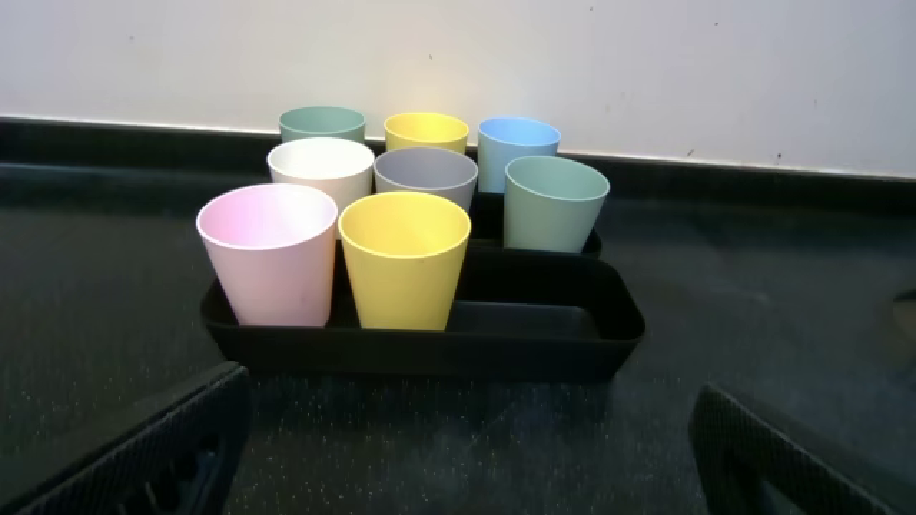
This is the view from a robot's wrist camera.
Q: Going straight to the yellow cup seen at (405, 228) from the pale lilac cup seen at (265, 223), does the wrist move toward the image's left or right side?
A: right
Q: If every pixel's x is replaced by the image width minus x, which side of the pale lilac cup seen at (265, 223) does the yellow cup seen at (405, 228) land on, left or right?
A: left
